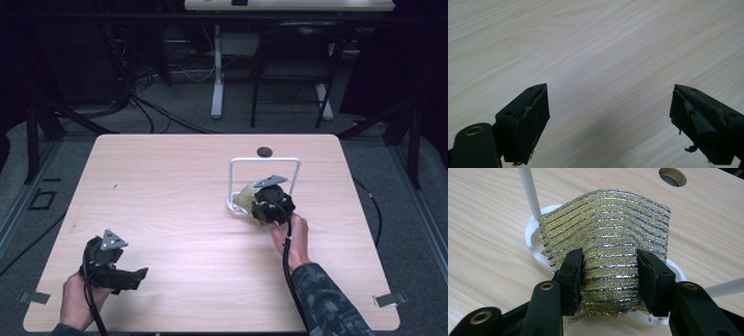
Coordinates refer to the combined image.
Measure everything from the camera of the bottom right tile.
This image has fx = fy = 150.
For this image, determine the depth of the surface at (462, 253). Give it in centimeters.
14.9 centimeters

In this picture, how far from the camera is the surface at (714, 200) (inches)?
9.7 inches

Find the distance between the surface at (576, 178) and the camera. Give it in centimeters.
22.0 centimeters

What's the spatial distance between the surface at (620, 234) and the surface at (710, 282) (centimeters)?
15.2 centimeters

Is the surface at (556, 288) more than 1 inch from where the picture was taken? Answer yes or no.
yes

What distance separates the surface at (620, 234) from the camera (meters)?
0.098 meters

